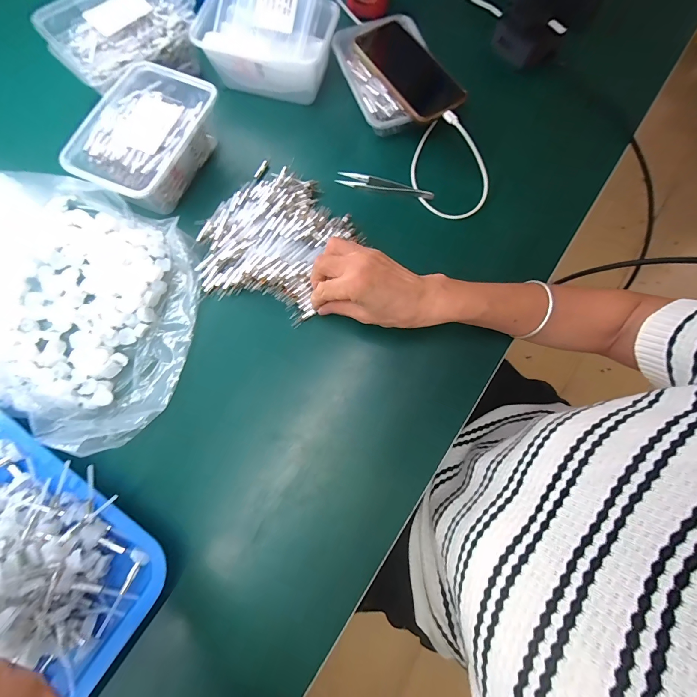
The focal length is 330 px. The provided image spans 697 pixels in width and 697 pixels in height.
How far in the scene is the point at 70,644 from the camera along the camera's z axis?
11.45 inches

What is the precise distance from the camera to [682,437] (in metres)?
0.21

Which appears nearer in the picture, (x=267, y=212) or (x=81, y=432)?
(x=81, y=432)

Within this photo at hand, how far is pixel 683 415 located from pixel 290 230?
382 millimetres

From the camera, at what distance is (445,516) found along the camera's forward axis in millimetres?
344

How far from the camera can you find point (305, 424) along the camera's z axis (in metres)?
0.36

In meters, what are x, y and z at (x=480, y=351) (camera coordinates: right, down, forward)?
(0.146, 0.003, 0.369)

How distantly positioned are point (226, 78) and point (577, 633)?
670mm

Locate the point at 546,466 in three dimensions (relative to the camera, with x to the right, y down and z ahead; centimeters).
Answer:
(15.8, 9.4, 26.5)

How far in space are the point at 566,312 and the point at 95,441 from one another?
45.7 centimetres

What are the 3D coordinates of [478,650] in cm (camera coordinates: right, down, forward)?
(9.0, 20.9, 23.0)

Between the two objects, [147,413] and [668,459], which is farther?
[147,413]

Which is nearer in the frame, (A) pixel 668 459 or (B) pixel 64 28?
(A) pixel 668 459

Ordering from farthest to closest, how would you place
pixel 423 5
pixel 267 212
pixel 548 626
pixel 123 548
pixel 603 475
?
1. pixel 423 5
2. pixel 267 212
3. pixel 123 548
4. pixel 603 475
5. pixel 548 626

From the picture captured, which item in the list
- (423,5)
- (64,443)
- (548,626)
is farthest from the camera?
(423,5)

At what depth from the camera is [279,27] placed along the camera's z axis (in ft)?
1.46

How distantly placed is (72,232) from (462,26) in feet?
2.04

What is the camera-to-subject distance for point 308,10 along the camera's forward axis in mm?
439

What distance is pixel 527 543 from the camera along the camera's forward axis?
0.24 m

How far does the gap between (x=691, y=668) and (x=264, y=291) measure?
403 mm

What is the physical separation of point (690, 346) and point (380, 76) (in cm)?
45.3

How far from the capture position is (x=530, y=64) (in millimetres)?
489

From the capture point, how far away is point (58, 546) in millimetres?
294
